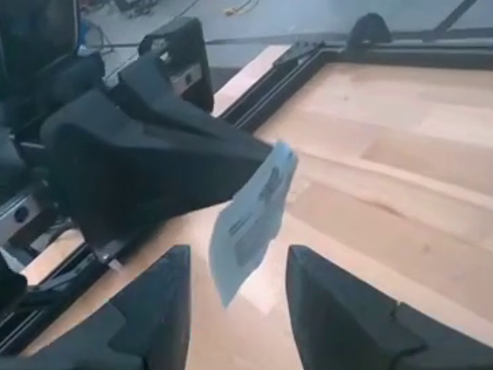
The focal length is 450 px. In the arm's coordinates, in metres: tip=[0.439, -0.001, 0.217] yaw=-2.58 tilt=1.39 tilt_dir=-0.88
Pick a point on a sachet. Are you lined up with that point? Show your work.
Sachet: pixel (252, 225)
Going straight down, the gripper lands: below the image
Offset right in the image ≈ -0.002 m
Offset up in the image ≈ 0.036 m
Image right, in the arm's axes = (cos(yaw), sin(yaw)) = (cos(-2.58), sin(-2.58)) = (-0.846, -0.533)
Image up, in the arm's axes = (-sin(yaw), cos(yaw)) = (0.533, -0.846)
Move = offset right × image right + offset up × image up = -0.002 × (-0.846, -0.533) + 0.036 × (0.533, -0.846) = (0.021, -0.029) m
Target = tip + move = (0.439, -0.001) + (0.021, -0.029) = (0.460, -0.030) m
Distance to move = √(0.021² + (-0.029)²) = 0.036 m
Lined up (within 0.02 m)? 0.036 ≥ 0.02, so no
